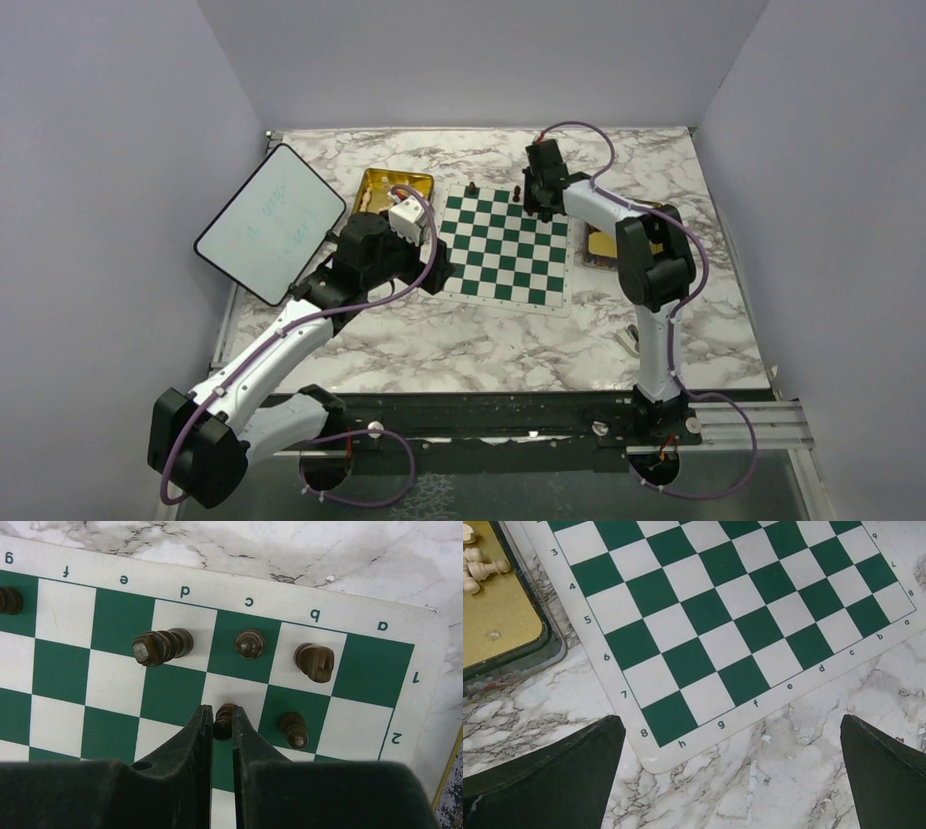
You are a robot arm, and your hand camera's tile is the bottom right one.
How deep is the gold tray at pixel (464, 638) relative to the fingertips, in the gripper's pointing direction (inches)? Approx. 5.4 in.
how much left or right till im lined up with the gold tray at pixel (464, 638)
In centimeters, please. 22.6 cm left.
